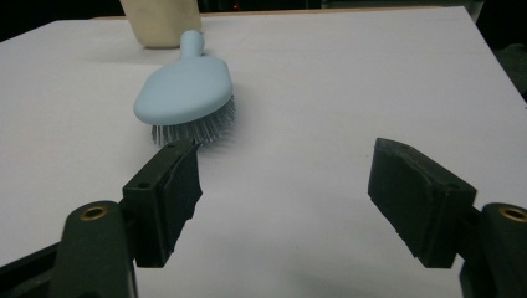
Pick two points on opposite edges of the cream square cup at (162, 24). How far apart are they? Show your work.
Physical size ≈ 9.3 cm
Edge pixels: (131, 24), (200, 24)
Size in pixels = 200 - 131 = 69 px
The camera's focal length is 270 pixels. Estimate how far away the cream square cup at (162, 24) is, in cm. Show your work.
Distance from the camera = focal length * physical size / size in pixels = 270 * 9.3 / 69 = 36.4 cm
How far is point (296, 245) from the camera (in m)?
0.139
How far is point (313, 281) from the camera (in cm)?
12.5
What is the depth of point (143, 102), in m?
0.181
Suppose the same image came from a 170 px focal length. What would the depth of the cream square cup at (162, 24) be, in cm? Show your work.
Distance from the camera = focal length * physical size / size in pixels = 170 * 9.3 / 69 = 22.9 cm
